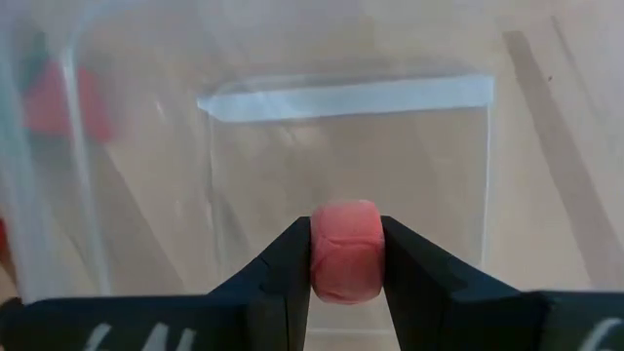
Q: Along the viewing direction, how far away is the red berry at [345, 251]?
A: 0.086m
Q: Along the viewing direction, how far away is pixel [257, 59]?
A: 0.130m
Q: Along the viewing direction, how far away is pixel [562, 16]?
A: 0.117m
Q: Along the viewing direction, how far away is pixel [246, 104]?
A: 0.134m
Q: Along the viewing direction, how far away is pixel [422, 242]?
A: 0.085m
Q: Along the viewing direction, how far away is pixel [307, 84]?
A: 0.130m
